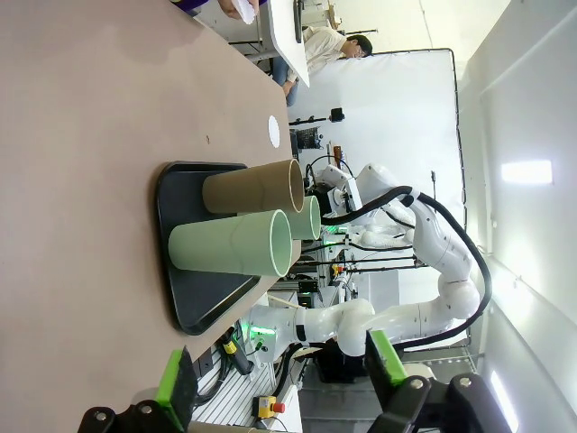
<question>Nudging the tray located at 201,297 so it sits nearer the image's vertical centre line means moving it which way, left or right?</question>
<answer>right</answer>
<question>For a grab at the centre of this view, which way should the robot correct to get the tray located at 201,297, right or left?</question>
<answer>left</answer>
